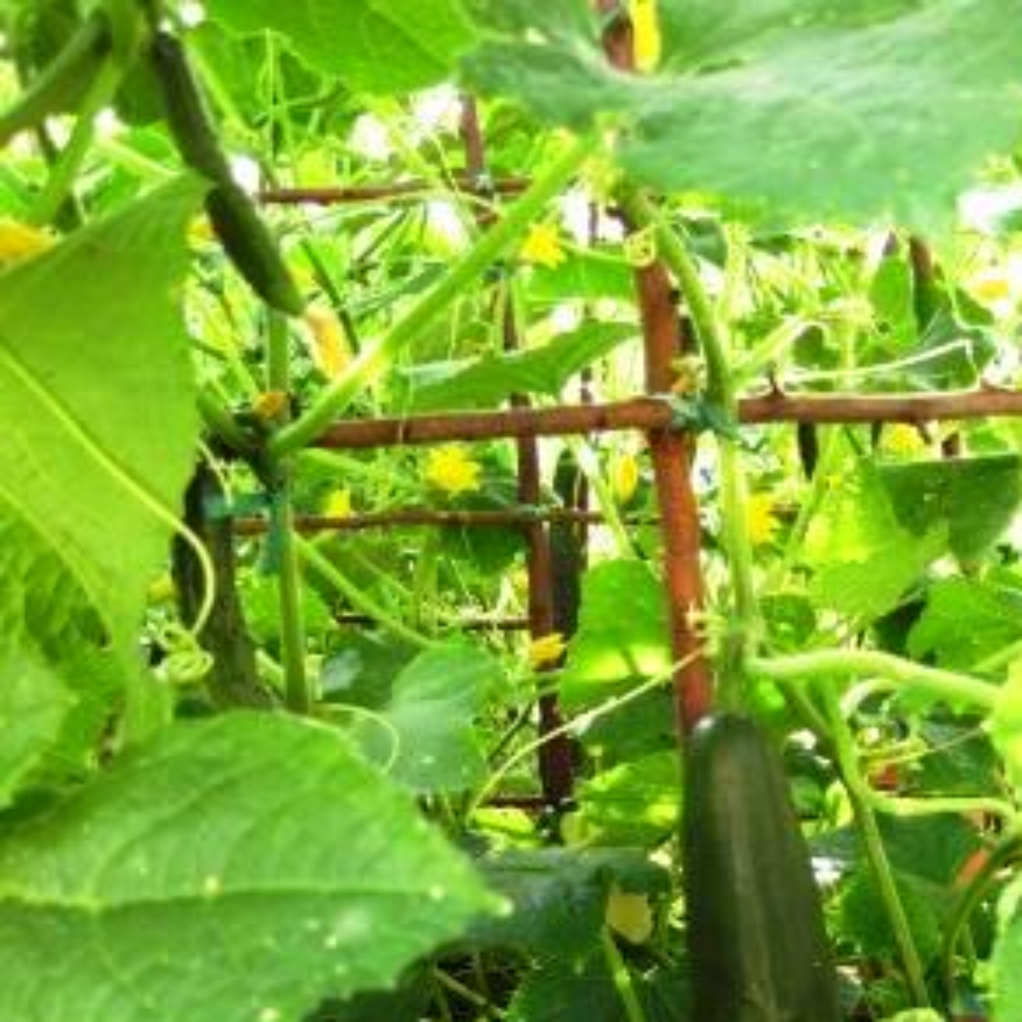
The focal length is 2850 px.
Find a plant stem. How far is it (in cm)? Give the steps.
Location: (726, 435)
Endpoints: (645, 197), (740, 680)
Size in the image = √((740 − 645)² + (680 − 197)²) = 492 px
Actual size ≈ 16.6 cm
Depth = focal length × actual size / size in the image = 2850 × 16.6 / 492 = 96.2 cm
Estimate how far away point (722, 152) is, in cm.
68.5
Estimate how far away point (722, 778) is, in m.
0.941
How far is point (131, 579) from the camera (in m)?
0.771
